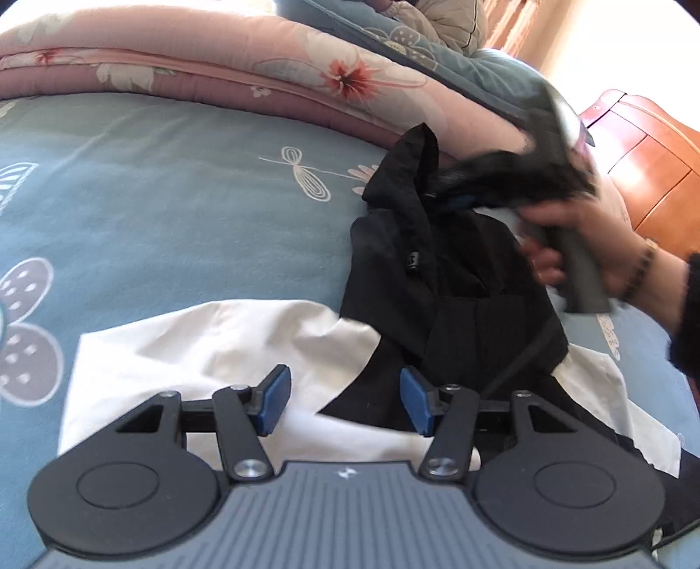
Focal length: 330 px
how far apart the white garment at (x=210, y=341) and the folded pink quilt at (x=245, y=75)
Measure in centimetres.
Estimated: 44.9 centimetres.
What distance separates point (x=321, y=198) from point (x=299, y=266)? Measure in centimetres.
Around 11.2 centimetres, point to point.
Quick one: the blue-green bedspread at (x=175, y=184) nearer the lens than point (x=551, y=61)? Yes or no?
Yes.
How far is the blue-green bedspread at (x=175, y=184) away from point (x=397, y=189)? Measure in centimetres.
Roughly 22.0 centimetres in a straight line.
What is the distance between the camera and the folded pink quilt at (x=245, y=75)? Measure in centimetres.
Approximately 41.0 centimetres.
